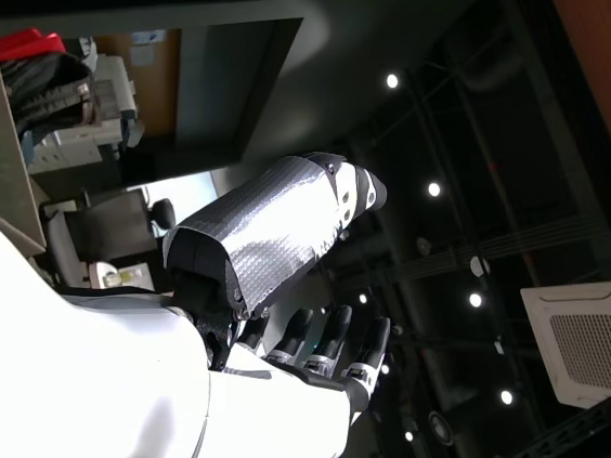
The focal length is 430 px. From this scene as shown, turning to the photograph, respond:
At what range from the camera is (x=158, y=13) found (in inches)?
95.89

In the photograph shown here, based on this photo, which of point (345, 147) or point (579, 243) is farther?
point (345, 147)

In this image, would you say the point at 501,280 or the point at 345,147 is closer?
the point at 501,280

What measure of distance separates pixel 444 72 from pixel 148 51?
239.8 cm

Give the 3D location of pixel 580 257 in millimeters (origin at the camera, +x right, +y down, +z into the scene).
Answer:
(1914, 198, 2967)

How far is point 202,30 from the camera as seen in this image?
3029 millimetres

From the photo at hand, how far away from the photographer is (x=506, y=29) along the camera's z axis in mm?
3016

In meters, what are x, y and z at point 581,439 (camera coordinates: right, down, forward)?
(0.286, 0.219, 0.435)

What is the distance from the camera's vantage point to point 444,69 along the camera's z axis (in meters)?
3.560

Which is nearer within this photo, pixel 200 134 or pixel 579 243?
pixel 579 243

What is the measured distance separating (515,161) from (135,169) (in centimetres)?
354.5

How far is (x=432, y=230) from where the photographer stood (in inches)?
162.56

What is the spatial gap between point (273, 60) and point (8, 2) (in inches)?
67.50

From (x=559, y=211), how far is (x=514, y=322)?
41.46 inches

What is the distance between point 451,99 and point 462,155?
474mm

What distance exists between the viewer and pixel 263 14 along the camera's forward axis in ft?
8.767

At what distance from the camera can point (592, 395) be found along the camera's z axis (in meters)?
2.479

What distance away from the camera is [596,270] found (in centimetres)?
288.7

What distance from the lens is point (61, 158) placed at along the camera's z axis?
329.2cm

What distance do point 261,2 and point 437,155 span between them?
1997 mm

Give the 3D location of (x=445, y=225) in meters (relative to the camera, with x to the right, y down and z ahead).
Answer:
(1.296, -0.028, 3.958)
